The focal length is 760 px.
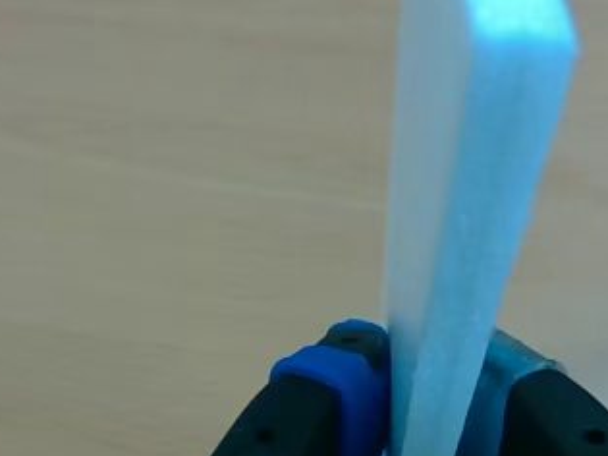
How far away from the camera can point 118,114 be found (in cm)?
28.1

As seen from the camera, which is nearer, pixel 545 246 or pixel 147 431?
pixel 147 431

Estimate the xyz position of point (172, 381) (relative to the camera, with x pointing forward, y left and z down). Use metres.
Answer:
(0.212, 0.037, 0.043)

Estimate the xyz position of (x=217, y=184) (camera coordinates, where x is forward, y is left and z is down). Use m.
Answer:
(0.259, 0.029, -0.014)

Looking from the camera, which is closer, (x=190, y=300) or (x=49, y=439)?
(x=49, y=439)

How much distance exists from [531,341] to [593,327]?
2.0 cm

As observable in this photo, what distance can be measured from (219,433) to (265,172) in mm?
95

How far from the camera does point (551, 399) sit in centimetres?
9.3

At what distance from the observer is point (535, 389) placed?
3.74 inches

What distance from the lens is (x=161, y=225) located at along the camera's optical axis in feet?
0.813

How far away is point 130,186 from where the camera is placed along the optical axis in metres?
0.259

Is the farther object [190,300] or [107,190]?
[107,190]

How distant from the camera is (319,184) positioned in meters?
0.258

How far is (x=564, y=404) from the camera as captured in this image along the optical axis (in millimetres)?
91

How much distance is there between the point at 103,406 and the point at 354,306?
7.7cm

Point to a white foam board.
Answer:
(468, 134)

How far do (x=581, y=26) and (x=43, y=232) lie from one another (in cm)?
22.2

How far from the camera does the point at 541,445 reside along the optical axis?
88mm
